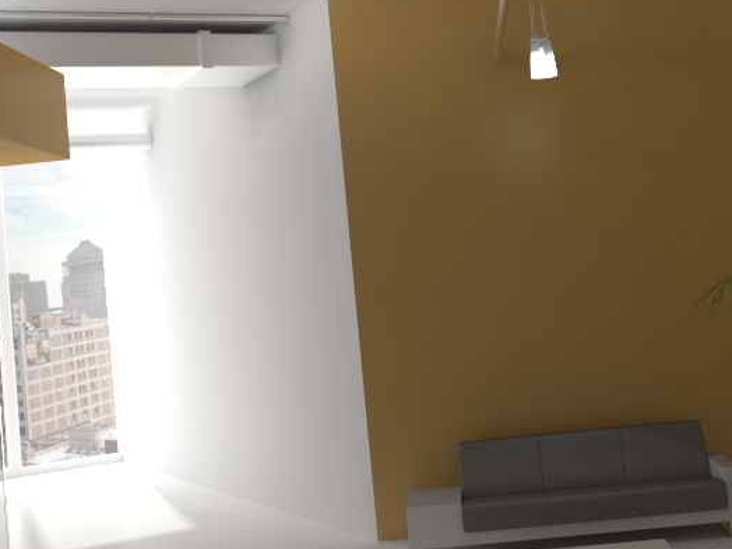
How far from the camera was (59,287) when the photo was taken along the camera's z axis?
17155mm

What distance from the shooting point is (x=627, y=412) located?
996cm

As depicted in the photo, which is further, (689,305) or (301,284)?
(301,284)

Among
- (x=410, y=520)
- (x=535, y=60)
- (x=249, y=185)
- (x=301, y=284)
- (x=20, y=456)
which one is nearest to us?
(x=535, y=60)

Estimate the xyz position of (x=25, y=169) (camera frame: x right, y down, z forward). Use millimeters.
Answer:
(-4627, -1436, 17027)

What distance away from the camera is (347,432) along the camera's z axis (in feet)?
34.5

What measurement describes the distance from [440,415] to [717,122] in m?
3.27

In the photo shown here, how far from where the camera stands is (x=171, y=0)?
10031 millimetres

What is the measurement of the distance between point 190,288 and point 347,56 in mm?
4752

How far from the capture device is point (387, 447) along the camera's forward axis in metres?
10.1

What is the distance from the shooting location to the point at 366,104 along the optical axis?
10.1 meters

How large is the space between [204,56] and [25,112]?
220cm

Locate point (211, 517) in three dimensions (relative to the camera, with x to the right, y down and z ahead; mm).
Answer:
(-1463, 2303, 12079)

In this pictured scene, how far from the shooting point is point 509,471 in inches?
377

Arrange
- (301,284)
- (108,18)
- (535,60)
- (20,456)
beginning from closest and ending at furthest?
(535,60) → (108,18) → (301,284) → (20,456)

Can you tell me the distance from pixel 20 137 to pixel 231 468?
5367 millimetres

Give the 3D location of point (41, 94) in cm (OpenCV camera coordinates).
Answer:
(-247, -138, 948)

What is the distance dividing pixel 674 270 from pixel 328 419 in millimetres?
3205

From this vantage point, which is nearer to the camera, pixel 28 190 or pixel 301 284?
pixel 301 284

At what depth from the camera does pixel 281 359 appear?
1173 cm

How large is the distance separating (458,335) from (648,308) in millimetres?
1549

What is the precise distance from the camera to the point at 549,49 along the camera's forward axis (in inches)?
311

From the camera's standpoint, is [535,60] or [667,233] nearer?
[535,60]
